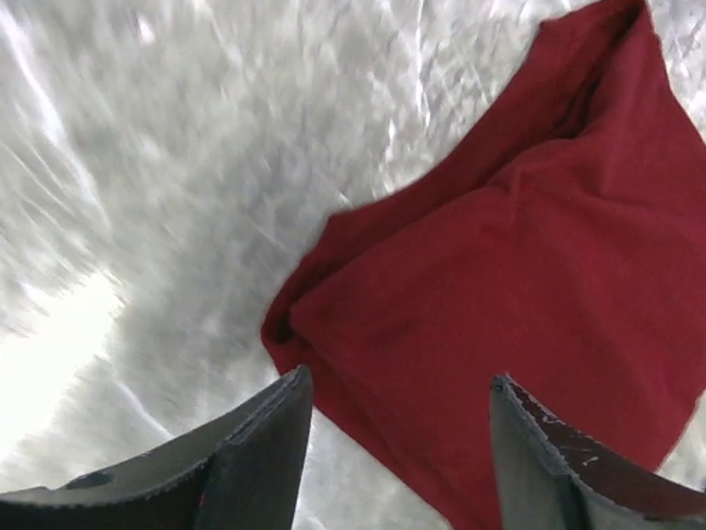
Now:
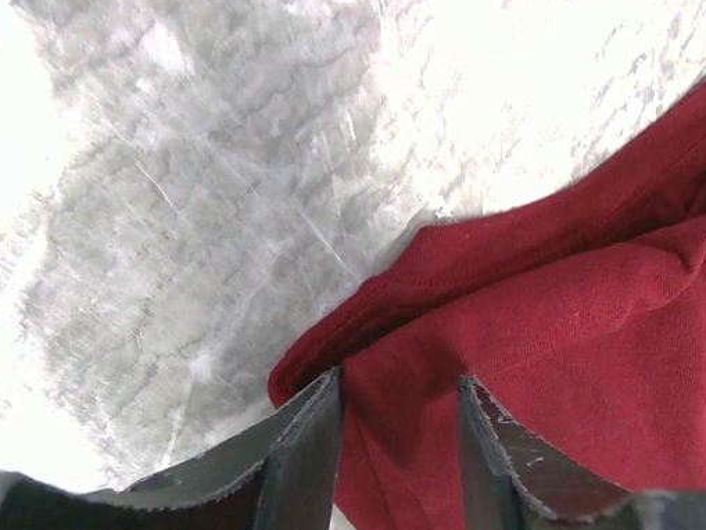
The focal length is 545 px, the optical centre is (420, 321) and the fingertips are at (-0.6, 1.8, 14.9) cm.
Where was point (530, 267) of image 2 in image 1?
[409, 222]
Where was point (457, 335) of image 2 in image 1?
[365, 273]
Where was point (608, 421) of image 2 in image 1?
[511, 319]
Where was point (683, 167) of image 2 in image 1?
[522, 132]
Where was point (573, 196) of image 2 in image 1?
[438, 172]
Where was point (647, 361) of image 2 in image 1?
[524, 268]
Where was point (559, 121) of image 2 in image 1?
[411, 126]
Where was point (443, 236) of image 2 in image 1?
[347, 219]
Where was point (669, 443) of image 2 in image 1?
[575, 330]
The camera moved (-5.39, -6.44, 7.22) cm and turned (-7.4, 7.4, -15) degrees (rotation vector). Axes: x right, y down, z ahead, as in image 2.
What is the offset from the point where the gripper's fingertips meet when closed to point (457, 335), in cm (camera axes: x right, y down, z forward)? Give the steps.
Same point in image 1: (365, 273)
Lens distortion: small
With the camera's turn undone = (365, 273) rotated by (7.4, -7.4, 15) degrees = (316, 177)
Parallax in y = 177 − 335 = -158 px
Pixels from centre = 177 − 321 = -144 px
Depth = (focal length × move down − pixels from centre × move ahead) ÷ parallax = (545 × (-6.44) − (-144) × 7.22) ÷ (-158) = (-3509.8 − (-1039.68)) ÷ (-158) = -2470.12 ÷ (-158) = 15.6 cm
Right of the camera = (x − centre x) × depth ÷ focal length = (457 − 420) × 15.6 ÷ 545 = 1.1 cm
Down from the camera = (y − centre y) × depth ÷ focal length = (335 − 321) × 15.6 ÷ 545 = 0.4 cm
Offset = (right, down, depth) − fingertips = (1.1, 0.4, 15.6) − (-0.6, 1.8, 14.9) = (1.7, -1.4, 0.7) cm
Between the fingers? no
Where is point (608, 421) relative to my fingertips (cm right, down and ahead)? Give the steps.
Same point in image 1: (511, 319)
Lens distortion: small
With the camera's turn undone = (511, 319) rotated by (7.4, -7.4, 15) degrees = (447, 264)
Parallax in x = 447 − 608 = -161 px
Pixels from centre = 447 − 420 = 27 px
Depth = (focal length × move right − pixels from centre × move ahead) ÷ parallax = (545 × (-5.39) − 27 × 7.22) ÷ (-161) = (-2937.55 − 194.94) ÷ (-161) = -3132.49 ÷ (-161) = 19.5 cm
Right of the camera = (x − centre x) × depth ÷ focal length = (608 − 420) × 19.5 ÷ 545 = 6.7 cm
Down from the camera = (y − centre y) × depth ÷ focal length = (421 − 321) × 19.5 ÷ 545 = 3.6 cm
Offset = (right, down, depth) − fingertips = (6.7, 3.6, 19.5) − (-0.6, 1.8, 14.9) = (7.3, 1.8, 4.6) cm
Between the fingers? no
